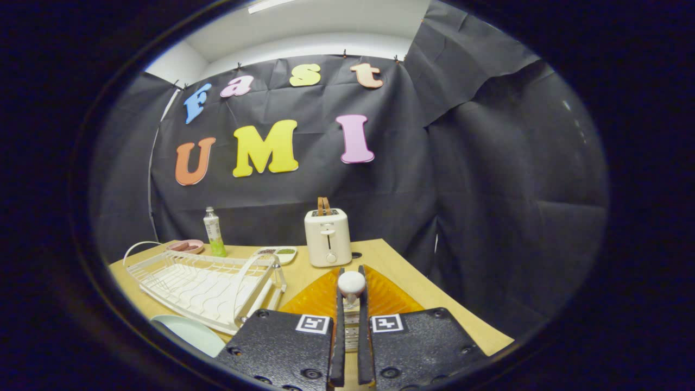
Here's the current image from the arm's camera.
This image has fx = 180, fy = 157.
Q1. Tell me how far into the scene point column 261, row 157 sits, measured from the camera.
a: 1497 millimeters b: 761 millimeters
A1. b

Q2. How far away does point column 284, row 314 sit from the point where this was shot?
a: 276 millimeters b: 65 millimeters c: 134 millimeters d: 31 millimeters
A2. b

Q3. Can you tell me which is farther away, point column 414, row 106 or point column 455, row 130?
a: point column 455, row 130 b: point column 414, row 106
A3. b

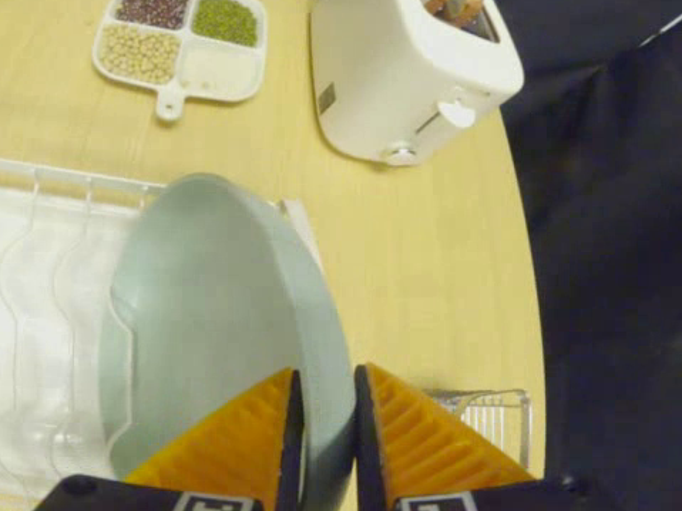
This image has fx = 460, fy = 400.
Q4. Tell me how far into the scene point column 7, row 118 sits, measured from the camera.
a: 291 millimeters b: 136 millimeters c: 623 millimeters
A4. a

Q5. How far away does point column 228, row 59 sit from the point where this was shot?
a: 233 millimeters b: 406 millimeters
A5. b

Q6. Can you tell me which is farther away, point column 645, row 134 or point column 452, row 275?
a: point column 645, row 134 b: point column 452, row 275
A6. a

